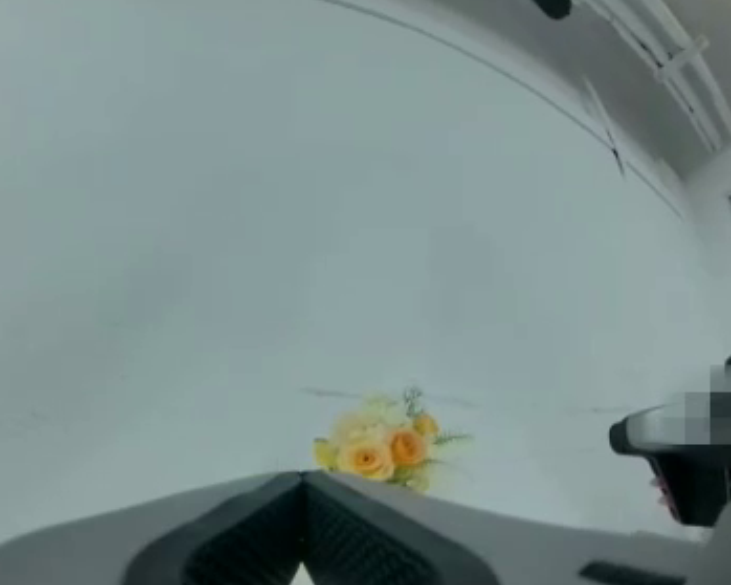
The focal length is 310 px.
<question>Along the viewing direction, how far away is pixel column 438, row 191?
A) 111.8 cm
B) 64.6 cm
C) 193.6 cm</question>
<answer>B) 64.6 cm</answer>
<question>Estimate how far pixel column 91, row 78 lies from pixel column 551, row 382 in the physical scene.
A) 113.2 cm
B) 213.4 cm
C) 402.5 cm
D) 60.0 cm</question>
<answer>A) 113.2 cm</answer>
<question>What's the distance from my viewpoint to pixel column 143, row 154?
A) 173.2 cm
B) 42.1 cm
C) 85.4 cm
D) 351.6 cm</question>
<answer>B) 42.1 cm</answer>
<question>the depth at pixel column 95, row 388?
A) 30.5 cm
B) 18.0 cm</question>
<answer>A) 30.5 cm</answer>
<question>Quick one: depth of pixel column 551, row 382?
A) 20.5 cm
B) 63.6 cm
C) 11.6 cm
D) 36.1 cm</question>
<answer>B) 63.6 cm</answer>
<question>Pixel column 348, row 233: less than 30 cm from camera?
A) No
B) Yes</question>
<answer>A) No</answer>
